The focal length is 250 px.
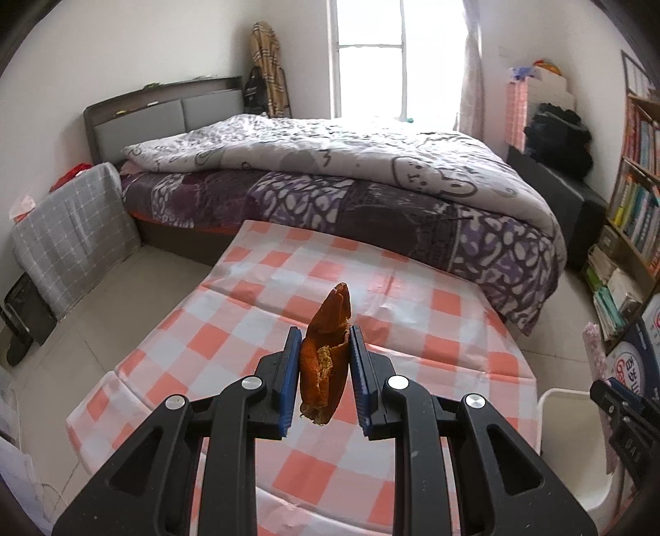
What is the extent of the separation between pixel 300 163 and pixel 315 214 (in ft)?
0.609

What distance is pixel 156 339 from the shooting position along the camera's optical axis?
14.21 inches

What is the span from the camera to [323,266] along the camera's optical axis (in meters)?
0.493

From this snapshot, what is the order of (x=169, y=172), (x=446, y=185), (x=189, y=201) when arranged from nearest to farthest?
(x=446, y=185) → (x=189, y=201) → (x=169, y=172)

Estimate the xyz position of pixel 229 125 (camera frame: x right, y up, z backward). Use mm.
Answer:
(-659, 1030, -1461)

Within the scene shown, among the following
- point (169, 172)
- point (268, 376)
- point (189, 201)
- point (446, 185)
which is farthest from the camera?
point (169, 172)

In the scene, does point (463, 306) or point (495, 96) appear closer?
point (463, 306)

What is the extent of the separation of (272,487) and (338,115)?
2805mm

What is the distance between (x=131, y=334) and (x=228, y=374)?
671 mm

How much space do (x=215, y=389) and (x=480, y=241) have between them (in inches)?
21.62

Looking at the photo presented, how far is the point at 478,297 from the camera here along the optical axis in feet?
1.414

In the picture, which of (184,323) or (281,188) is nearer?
(184,323)

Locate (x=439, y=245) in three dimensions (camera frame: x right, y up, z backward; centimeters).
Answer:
(23.9, 5.8, -49.4)

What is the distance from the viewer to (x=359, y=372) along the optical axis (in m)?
0.081

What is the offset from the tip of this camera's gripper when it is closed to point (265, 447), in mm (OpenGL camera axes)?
(-70, -171, -113)

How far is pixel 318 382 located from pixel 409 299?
1.157 ft

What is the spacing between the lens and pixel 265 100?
76.88 inches

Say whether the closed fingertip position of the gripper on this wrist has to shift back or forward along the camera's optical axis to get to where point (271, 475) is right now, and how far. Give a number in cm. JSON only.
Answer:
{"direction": "forward", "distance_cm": 8.6}

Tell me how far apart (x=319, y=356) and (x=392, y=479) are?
234 millimetres

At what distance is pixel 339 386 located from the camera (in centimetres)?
10.2

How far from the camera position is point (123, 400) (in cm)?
26.2

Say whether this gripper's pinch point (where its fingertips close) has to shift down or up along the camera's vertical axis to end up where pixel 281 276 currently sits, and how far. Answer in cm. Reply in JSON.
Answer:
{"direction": "up", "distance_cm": 2.9}

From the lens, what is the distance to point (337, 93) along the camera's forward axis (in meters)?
2.116

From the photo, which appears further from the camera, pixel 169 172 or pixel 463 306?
pixel 169 172

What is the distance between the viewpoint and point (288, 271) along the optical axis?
1.579 feet

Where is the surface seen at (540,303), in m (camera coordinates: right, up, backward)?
(0.497, -0.069, -0.426)

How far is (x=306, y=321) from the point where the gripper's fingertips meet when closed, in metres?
0.266
